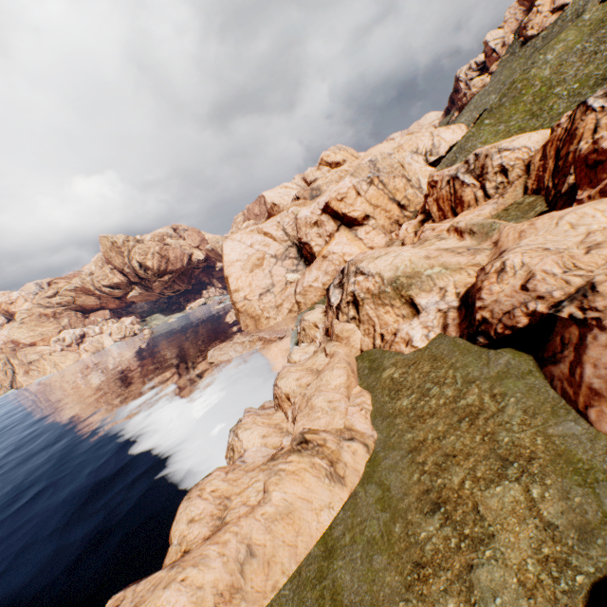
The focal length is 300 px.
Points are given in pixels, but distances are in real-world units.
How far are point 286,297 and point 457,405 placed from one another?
4815 cm

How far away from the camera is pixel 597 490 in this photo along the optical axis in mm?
8859

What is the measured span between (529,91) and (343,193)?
42.4 metres

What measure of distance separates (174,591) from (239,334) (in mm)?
53369

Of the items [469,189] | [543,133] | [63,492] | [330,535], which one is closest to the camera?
[330,535]

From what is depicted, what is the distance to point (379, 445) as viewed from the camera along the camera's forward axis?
619 inches

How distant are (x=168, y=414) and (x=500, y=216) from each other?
143ft

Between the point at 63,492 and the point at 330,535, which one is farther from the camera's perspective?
the point at 63,492

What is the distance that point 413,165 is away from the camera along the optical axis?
68.7 meters

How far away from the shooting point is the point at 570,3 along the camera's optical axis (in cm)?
7500

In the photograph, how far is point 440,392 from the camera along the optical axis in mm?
16234

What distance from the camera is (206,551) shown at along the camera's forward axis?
10023 millimetres

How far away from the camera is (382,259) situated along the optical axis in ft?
86.2

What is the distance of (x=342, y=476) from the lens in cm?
1404

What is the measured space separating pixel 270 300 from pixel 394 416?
50733mm

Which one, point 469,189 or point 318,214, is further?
point 318,214

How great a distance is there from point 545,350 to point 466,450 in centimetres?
584

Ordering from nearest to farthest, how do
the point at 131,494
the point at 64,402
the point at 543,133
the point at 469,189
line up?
1. the point at 131,494
2. the point at 469,189
3. the point at 543,133
4. the point at 64,402

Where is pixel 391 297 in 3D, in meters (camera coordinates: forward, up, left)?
(24.08, 0.49, -6.96)

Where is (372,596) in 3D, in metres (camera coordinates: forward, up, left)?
(9.99, -9.63, -2.26)

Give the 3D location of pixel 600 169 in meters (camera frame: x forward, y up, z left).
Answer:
(21.11, 9.33, -20.68)

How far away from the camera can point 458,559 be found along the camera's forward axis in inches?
372

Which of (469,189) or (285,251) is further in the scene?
(285,251)
